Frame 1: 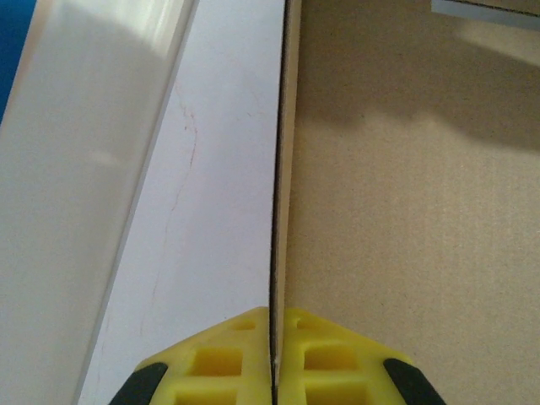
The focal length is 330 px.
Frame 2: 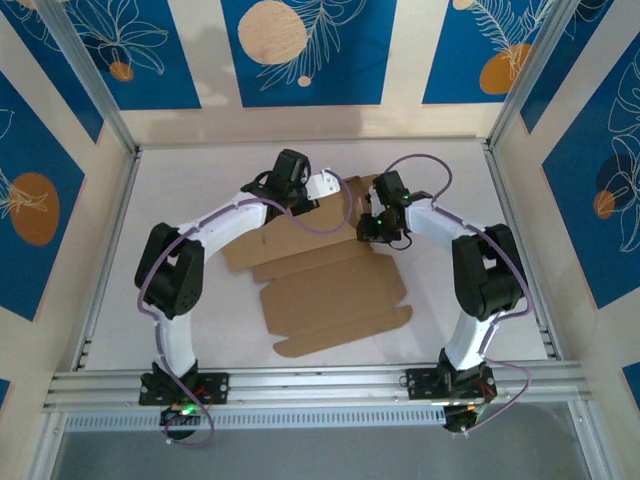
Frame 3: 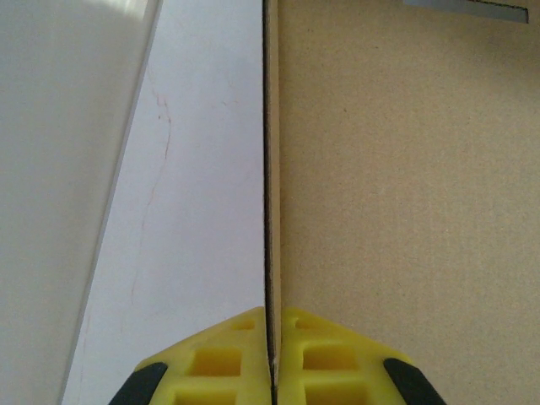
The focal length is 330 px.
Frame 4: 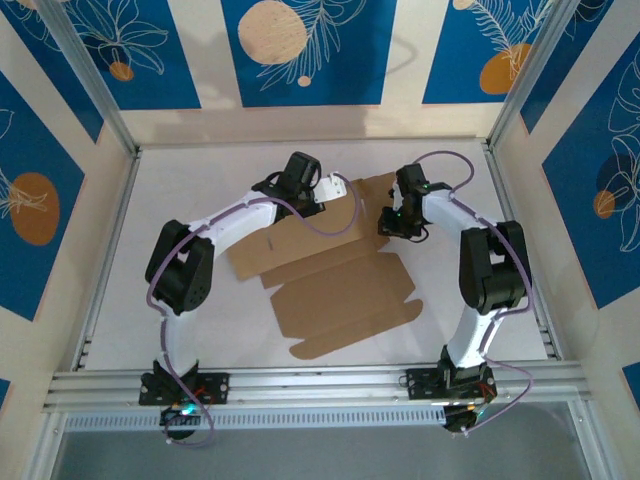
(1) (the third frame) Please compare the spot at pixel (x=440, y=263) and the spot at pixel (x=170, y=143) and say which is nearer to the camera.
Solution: The spot at pixel (x=440, y=263)
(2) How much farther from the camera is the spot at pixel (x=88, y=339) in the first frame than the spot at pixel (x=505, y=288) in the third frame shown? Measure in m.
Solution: 0.228 m
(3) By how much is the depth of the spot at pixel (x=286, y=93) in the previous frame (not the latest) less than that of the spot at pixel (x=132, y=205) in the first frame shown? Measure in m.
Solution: 0.211 m
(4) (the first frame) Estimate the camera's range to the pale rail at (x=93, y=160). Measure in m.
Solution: 0.355 m
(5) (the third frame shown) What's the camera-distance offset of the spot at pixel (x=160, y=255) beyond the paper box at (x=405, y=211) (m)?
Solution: 0.137 m
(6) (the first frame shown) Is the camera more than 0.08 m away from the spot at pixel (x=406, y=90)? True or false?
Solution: True
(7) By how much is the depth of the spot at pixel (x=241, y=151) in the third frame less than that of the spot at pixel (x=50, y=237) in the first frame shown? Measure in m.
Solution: 0.079 m
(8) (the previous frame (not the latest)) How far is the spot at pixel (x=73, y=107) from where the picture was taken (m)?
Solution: 0.331 m
